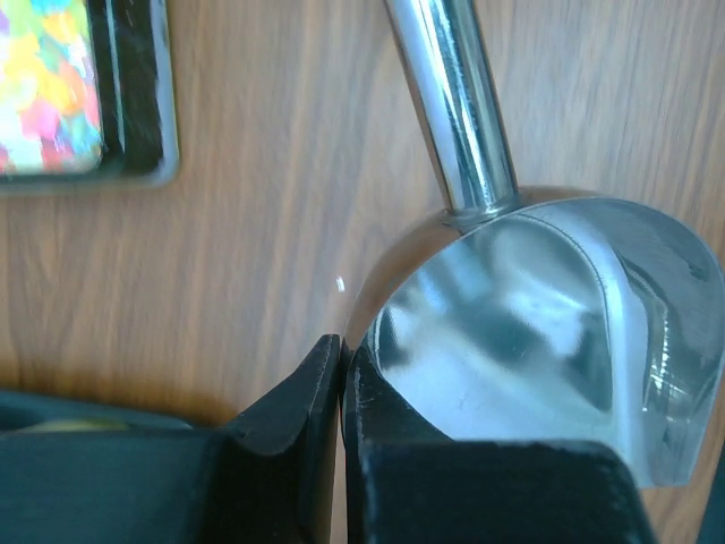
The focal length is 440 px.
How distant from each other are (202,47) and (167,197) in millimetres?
79

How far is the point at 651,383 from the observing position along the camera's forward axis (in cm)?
14.9

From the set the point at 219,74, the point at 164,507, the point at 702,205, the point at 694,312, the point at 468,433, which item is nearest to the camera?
the point at 164,507

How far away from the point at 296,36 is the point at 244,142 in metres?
0.057

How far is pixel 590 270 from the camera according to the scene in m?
0.137

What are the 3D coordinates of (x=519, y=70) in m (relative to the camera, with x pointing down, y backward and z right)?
(-0.095, -0.202, 0.069)

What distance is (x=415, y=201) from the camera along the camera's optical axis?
21.6 centimetres

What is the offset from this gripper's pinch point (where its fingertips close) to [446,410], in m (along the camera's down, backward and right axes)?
(0.022, -0.004, 0.035)

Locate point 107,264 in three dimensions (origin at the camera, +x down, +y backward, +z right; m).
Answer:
(-0.006, -0.243, -0.146)

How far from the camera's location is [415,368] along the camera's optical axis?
0.145 m

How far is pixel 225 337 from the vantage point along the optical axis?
0.239 m

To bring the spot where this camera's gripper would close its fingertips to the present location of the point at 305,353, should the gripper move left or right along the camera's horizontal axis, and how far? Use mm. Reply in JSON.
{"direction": "left", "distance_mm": 26}

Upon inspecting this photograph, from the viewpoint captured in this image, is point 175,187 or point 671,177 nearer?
point 671,177

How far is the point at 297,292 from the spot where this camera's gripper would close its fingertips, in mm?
88

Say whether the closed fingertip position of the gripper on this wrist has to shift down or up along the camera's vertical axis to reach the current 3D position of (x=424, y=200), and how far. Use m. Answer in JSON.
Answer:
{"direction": "up", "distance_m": 0.061}

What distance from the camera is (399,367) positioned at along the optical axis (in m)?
0.143

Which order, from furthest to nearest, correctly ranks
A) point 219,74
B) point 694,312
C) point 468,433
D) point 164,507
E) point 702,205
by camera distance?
point 219,74, point 702,205, point 468,433, point 694,312, point 164,507

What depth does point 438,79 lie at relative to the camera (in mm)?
96

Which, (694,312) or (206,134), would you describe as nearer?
(694,312)

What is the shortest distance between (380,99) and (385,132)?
1.6cm

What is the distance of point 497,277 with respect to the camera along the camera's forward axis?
13.9cm

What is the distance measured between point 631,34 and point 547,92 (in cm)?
4.2

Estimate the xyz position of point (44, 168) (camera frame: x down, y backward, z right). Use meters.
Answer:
(-0.056, -0.227, -0.169)

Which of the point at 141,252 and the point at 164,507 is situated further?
the point at 141,252

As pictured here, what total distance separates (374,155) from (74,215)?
0.170m

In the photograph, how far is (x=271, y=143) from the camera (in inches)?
8.75

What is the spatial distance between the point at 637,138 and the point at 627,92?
0.070 feet
